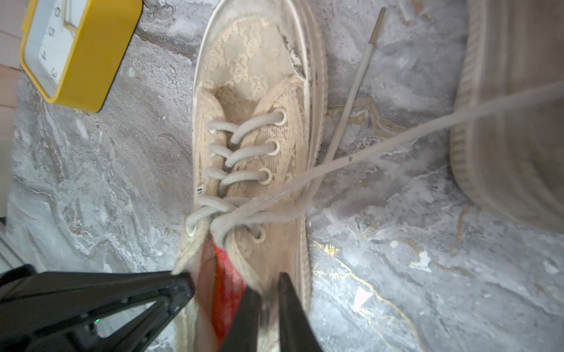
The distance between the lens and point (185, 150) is 20 centimetres.
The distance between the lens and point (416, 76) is 13 centimetres.
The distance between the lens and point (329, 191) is 15 centimetres.
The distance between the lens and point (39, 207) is 31 centimetres.
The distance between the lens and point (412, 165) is 13 centimetres.
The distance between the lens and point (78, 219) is 27 centimetres.
